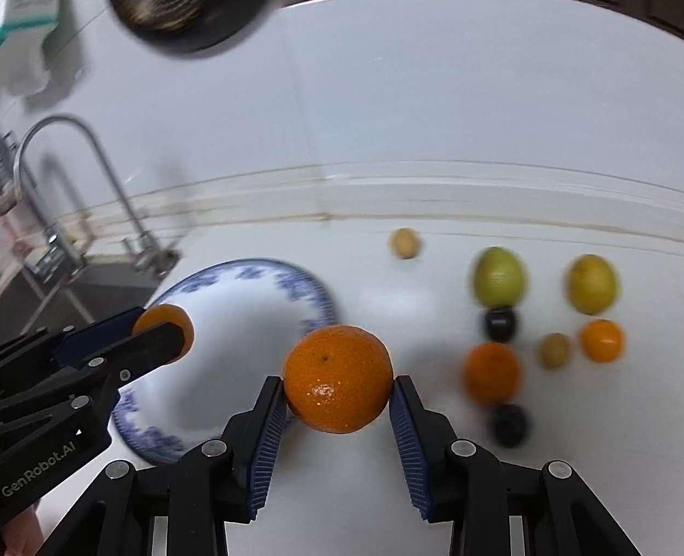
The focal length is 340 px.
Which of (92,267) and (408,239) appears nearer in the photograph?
(408,239)

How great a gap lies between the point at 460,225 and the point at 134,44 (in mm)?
447

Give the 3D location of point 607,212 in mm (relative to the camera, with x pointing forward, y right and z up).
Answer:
(282, 294, 77)

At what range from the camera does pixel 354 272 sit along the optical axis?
0.316 metres

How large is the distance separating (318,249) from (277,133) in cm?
14.0

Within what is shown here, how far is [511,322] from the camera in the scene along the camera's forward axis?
0.706 feet

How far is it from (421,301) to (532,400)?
121 mm

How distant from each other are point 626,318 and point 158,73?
553mm

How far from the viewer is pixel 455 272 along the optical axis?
29.1 centimetres

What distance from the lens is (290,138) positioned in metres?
0.347

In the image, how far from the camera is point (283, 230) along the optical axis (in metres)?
0.393

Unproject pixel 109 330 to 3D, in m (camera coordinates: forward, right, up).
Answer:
(0.149, -0.127, -0.027)

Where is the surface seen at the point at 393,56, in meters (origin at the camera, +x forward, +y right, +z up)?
(0.261, 0.048, 0.206)

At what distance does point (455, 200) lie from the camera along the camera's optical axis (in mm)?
336

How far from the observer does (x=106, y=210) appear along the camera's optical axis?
490mm

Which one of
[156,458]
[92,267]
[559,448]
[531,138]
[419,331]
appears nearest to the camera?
[559,448]

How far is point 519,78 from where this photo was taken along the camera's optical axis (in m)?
0.240

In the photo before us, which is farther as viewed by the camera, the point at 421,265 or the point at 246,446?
the point at 421,265

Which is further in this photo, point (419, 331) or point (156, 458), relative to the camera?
point (419, 331)

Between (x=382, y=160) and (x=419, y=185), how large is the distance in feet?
0.159

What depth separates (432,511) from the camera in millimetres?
59

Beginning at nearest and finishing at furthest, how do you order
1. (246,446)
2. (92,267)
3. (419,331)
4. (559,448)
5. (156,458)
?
1. (246,446)
2. (559,448)
3. (156,458)
4. (419,331)
5. (92,267)

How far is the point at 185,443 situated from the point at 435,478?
201 millimetres
